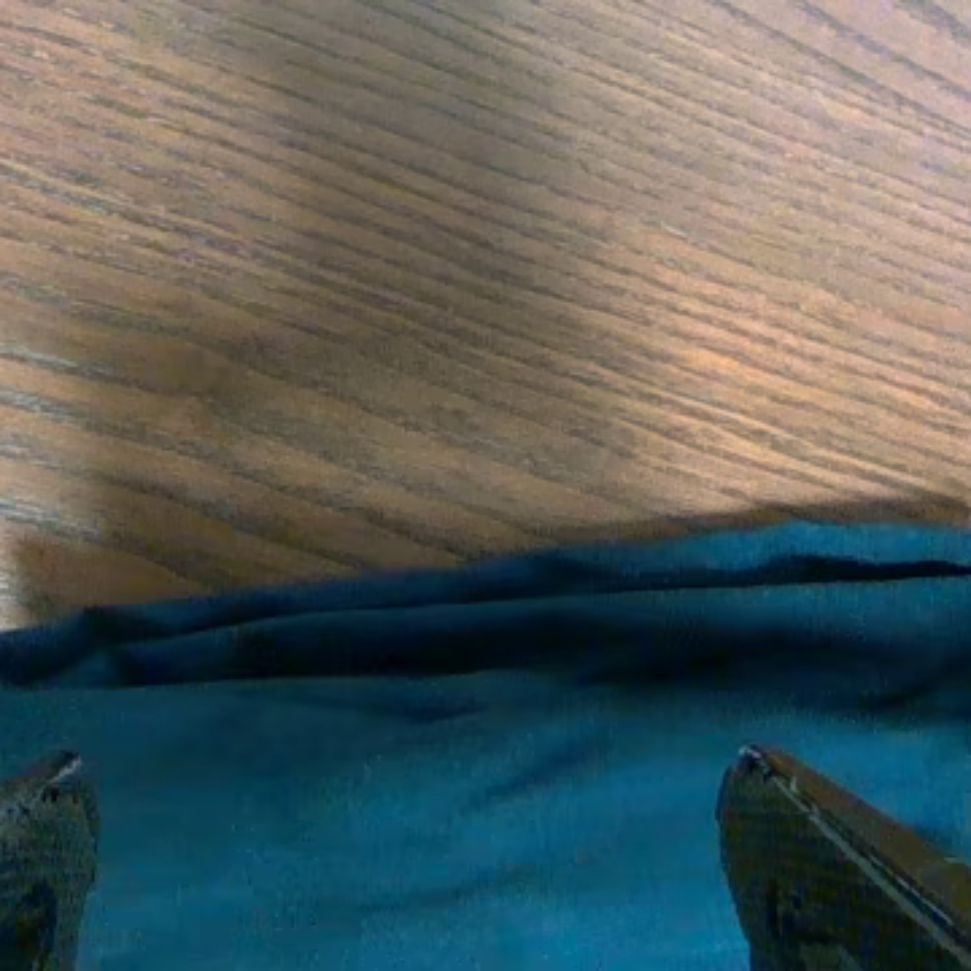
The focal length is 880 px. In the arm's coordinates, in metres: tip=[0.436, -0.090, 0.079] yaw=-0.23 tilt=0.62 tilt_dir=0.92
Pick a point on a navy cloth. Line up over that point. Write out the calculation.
Navy cloth: pixel (408, 753)
Where the gripper would land: (288, 696)
Error right in the image ~ 0.024 m
Error up in the image ~ -0.012 m
Image right, in the arm's axes = (cos(yaw), sin(yaw)) = (cos(-0.23), sin(-0.23)) = (0.974, -0.228)
Image up, in the arm's axes = (-sin(yaw), cos(yaw)) = (0.228, 0.974)
Move = error right * image right + error up * image up = 0.024 * (0.974, -0.228) + (-0.012) * (0.228, 0.974) = (0.021, -0.017) m
New position = tip + move = (0.436, -0.090) + (0.021, -0.017) = (0.457, -0.107) m
Length of the move = sqrt(0.021**2 + (-0.017)**2) = 0.027 m
Lined up before the move (within 0.02 m)? 0.027 >= 0.02, so no
